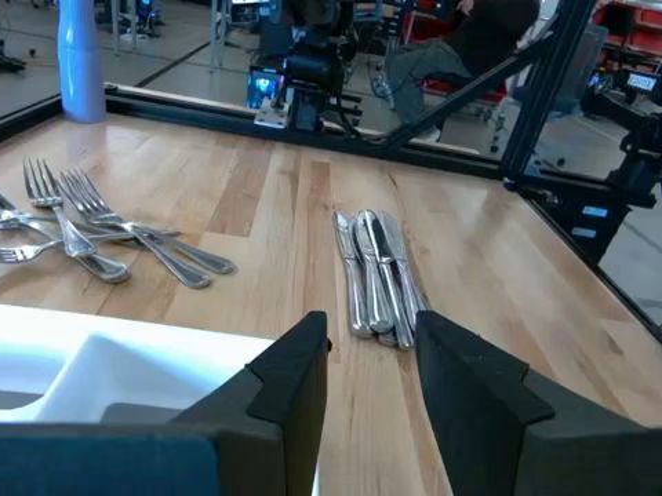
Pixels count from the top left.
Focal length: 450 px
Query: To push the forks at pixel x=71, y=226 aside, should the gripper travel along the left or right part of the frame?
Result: Left.
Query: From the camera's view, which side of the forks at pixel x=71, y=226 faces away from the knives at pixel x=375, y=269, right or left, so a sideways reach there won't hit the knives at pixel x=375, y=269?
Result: Left.
